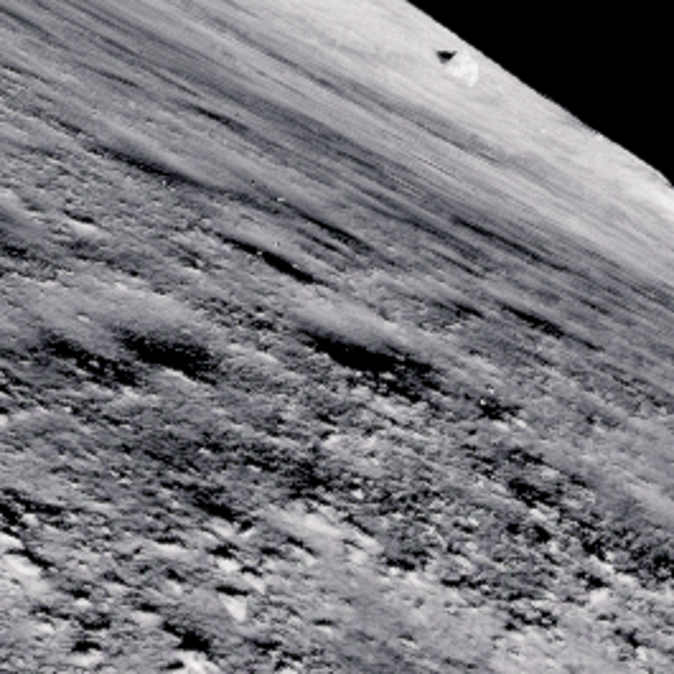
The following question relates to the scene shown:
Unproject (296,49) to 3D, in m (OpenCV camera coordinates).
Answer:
(-2.28, -15.33, 42.05)

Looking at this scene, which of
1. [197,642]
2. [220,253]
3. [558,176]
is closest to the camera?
[197,642]

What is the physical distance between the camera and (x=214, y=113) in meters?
9.24

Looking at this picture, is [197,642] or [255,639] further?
[255,639]

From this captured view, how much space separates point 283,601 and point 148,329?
129 cm

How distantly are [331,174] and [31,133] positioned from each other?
5.68 metres

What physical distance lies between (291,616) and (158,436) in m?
0.66

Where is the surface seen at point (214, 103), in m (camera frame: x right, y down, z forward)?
(-1.59, -3.02, 10.09)

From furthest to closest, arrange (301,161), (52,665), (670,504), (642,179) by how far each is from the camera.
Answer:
(642,179) → (301,161) → (670,504) → (52,665)

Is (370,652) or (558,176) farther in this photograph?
(558,176)

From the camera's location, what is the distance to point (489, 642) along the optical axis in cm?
242

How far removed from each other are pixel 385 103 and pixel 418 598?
38971mm

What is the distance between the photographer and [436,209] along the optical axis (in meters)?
12.4

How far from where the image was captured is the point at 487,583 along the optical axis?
2.72 meters

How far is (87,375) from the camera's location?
7.94 ft

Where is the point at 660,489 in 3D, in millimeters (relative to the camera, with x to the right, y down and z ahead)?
(1772, 826, 4910)

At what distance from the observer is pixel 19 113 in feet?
15.3

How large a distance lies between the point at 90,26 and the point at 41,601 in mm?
10495

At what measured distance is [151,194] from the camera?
4642 mm

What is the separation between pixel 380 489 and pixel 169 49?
481 inches

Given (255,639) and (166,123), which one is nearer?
(255,639)

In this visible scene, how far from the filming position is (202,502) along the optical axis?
2.19 m

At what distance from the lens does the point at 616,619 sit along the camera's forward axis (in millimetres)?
3047
